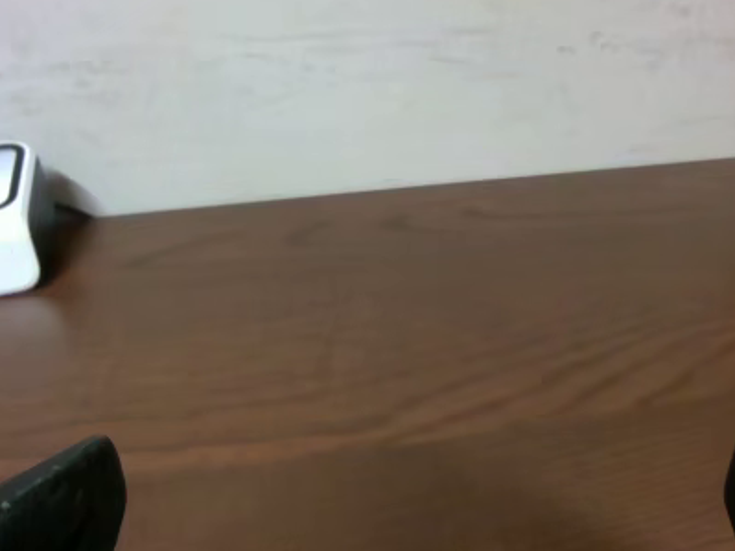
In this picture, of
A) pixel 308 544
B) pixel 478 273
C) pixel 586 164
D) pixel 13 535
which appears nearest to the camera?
pixel 13 535

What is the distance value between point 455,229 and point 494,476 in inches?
10.65

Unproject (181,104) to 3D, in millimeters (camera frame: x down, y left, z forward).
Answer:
(-153, 164, 547)

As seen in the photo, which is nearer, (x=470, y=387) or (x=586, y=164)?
(x=470, y=387)

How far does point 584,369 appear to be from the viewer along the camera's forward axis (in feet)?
1.156

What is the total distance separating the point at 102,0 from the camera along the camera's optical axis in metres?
0.501

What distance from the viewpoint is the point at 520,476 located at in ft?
0.950

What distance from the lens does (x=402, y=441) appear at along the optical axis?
0.317 metres

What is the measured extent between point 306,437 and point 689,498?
0.193 meters

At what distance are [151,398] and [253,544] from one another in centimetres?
12.9

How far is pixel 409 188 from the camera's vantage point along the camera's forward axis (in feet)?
1.987

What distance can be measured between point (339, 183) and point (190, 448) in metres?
0.335

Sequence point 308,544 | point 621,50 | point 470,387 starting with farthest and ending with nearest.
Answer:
point 621,50
point 470,387
point 308,544

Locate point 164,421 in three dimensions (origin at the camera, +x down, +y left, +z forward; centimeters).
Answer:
(8.2, 11.4, 34.9)

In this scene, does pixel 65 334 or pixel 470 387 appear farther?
pixel 65 334

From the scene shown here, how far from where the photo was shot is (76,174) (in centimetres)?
57.1

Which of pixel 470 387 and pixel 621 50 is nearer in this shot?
pixel 470 387

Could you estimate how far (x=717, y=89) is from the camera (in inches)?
23.37

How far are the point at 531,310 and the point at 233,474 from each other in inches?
8.74

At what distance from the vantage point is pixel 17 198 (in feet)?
1.536

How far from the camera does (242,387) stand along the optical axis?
14.42 inches

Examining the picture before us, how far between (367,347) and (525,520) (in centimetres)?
15.6

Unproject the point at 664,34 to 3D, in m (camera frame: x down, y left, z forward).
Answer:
(-0.238, -0.293, 0.562)
